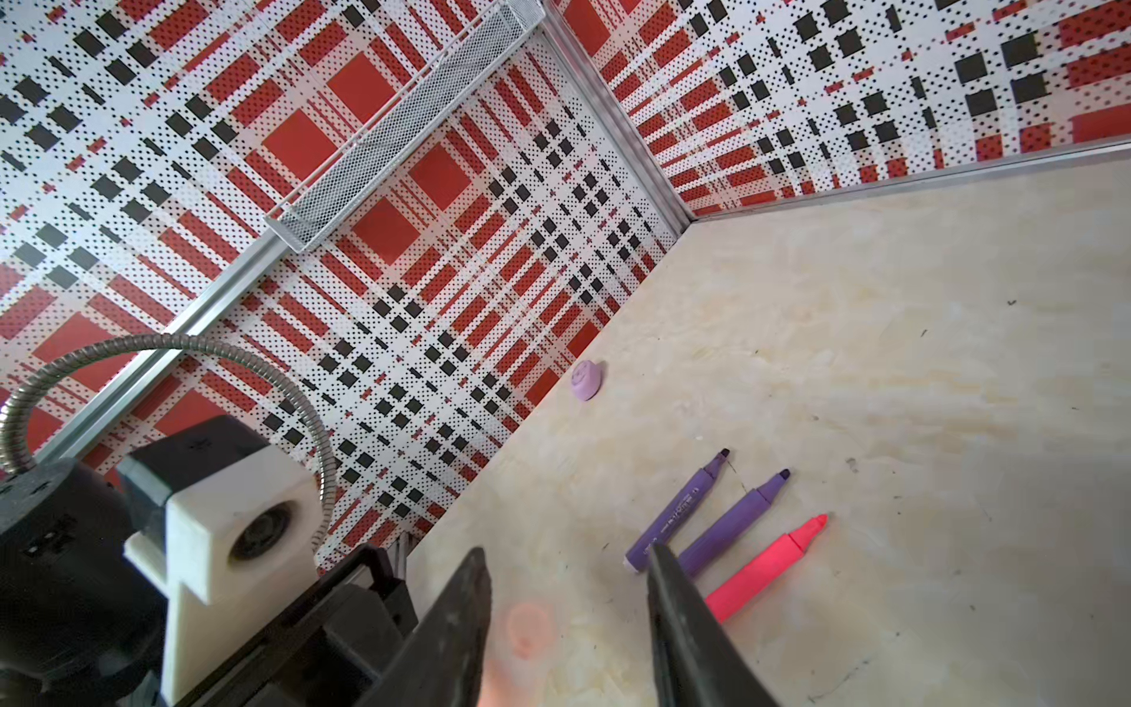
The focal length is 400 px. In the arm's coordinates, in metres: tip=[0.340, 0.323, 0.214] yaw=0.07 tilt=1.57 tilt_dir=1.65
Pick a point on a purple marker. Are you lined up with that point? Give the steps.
Purple marker: at (685, 502)
Going straight down, the gripper lands: below the picture
Offset right in the picture ~ -0.030 m
Offset up in the picture ~ 0.177 m
Picture right, in the arm's axes = (cos(yaw), sin(yaw)) = (cos(0.07), sin(0.07)) = (0.998, 0.070)
Picture up, in the arm's axes = (-sin(yaw), cos(yaw)) = (-0.070, 0.998)
Move = offset right * picture right + offset up * picture up = -0.030 * (0.998, 0.070) + 0.177 * (-0.070, 0.998) = (-0.042, 0.175) m
Goal = tip + move = (0.340, 0.323) + (-0.042, 0.175) = (0.298, 0.498) m
Distance to move = sqrt((-0.042)**2 + 0.175**2) = 0.180 m
Lined up (within 0.02 m)? 0.180 >= 0.02, so no
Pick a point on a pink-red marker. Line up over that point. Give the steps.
Pink-red marker: at (783, 553)
Going straight down, the gripper lands: below the picture
Offset right in the picture ~ 0.022 m
Offset up in the picture ~ 0.109 m
Picture right, in the arm's axes = (cos(yaw), sin(yaw)) = (cos(0.07), sin(0.07)) = (0.998, 0.070)
Picture up, in the arm's axes = (-sin(yaw), cos(yaw)) = (-0.070, 0.998)
Move = offset right * picture right + offset up * picture up = 0.022 * (0.998, 0.070) + 0.109 * (-0.070, 0.998) = (0.014, 0.110) m
Goal = tip + move = (0.340, 0.323) + (0.014, 0.110) = (0.354, 0.433) m
Distance to move = sqrt(0.014**2 + 0.110**2) = 0.111 m
Already lined up (within 0.02 m)? 0.111 >= 0.02, so no
